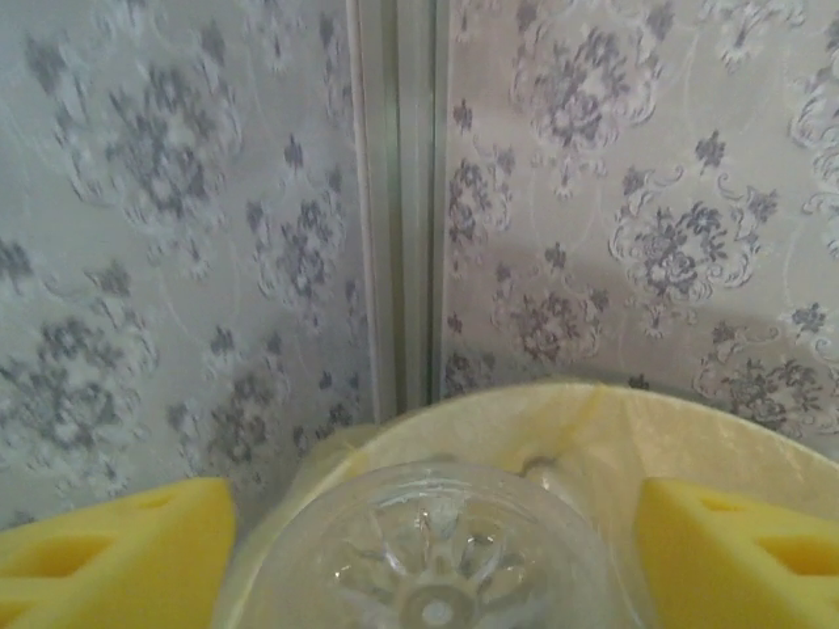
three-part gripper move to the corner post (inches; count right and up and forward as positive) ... -1, 0, 8
